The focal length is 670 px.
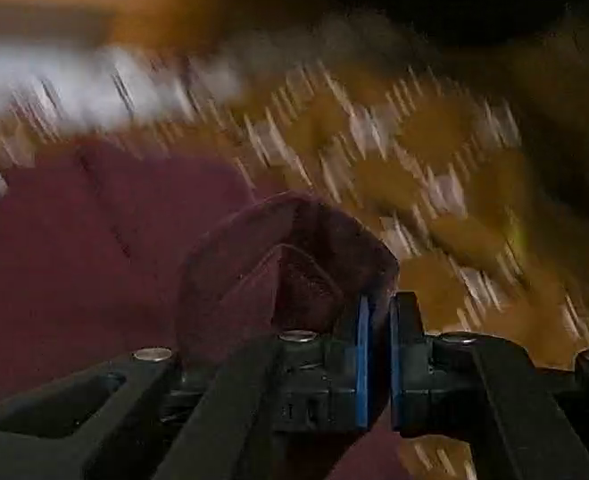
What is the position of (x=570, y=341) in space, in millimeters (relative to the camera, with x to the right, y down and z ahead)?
(183, 73, 420)

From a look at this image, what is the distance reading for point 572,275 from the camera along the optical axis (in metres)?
0.481

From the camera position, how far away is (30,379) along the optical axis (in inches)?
13.84

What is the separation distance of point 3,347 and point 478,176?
0.357 meters

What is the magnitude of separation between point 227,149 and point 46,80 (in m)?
0.190

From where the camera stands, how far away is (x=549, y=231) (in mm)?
502

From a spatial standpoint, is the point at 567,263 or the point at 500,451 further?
the point at 567,263

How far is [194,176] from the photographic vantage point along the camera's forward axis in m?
0.471

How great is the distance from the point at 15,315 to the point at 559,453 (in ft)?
1.169

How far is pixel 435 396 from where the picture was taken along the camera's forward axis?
105 mm

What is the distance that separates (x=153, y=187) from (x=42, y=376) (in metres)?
0.161

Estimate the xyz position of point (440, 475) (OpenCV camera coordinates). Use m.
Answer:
(0.079, 0.136, 0.359)

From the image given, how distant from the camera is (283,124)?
50.2cm

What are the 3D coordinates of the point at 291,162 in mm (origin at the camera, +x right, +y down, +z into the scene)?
(-2, -57, 492)

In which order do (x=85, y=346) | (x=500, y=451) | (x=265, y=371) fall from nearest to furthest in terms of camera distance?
(x=500, y=451) < (x=265, y=371) < (x=85, y=346)

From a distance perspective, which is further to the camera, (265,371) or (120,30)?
(120,30)

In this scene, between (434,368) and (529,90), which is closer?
(434,368)

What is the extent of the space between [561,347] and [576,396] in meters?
0.354

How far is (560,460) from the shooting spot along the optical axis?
6.8 centimetres

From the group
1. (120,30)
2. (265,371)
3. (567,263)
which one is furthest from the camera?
(120,30)

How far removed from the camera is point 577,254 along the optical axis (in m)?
0.498

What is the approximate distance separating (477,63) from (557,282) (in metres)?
0.251

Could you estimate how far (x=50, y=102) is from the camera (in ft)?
1.742
